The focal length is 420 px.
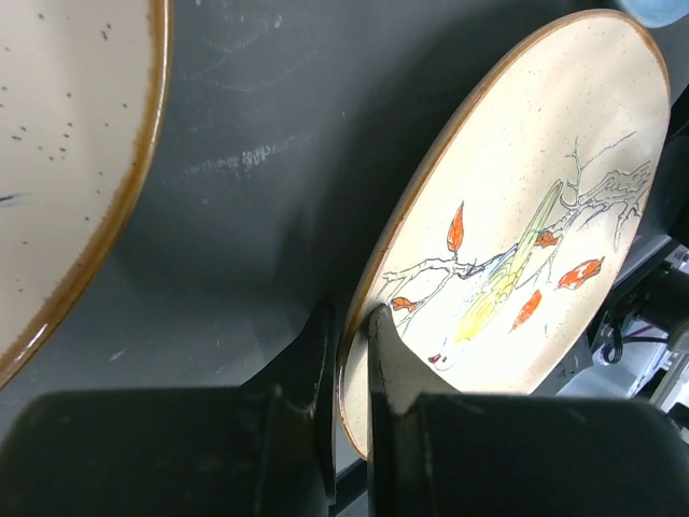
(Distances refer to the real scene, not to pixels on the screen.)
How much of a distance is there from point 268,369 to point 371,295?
5.2cm

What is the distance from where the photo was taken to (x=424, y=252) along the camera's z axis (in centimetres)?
15.2

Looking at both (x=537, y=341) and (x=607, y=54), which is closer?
(x=607, y=54)

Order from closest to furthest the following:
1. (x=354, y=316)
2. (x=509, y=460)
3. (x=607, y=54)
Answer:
(x=509, y=460), (x=354, y=316), (x=607, y=54)

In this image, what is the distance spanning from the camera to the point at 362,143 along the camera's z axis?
12.7cm

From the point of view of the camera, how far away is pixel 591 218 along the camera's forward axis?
22.8 centimetres

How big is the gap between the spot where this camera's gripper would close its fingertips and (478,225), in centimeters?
6.3

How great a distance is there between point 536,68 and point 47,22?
0.457 feet

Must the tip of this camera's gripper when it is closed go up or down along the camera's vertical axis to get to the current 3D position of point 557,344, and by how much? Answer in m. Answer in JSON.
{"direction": "down", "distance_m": 0.035}

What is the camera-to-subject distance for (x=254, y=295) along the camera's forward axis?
12.8cm

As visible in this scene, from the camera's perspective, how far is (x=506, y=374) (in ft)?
0.818

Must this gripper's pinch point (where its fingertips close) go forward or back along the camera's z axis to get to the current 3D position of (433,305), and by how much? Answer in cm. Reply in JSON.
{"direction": "forward", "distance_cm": 2.4}

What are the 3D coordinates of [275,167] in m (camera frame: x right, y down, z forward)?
(-0.020, -0.024, 0.112)

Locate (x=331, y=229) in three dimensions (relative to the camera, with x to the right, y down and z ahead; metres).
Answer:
(-0.006, -0.009, 0.136)

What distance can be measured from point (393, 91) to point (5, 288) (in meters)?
0.108

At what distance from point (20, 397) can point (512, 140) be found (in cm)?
17.0

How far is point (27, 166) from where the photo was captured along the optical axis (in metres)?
0.078

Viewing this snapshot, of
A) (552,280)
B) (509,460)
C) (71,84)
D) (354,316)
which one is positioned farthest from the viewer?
(552,280)

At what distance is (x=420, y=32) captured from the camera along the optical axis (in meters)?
0.121

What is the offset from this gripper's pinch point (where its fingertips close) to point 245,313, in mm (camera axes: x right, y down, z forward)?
(-33, -2, -19)

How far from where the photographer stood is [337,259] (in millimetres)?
144

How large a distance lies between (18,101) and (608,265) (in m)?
0.292

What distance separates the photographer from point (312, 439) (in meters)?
0.067

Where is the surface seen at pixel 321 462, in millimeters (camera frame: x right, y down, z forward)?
(-6, 40, 82)

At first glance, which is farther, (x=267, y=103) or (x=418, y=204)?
(x=418, y=204)

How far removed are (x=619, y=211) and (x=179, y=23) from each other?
0.809 ft

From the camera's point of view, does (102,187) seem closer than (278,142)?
Yes
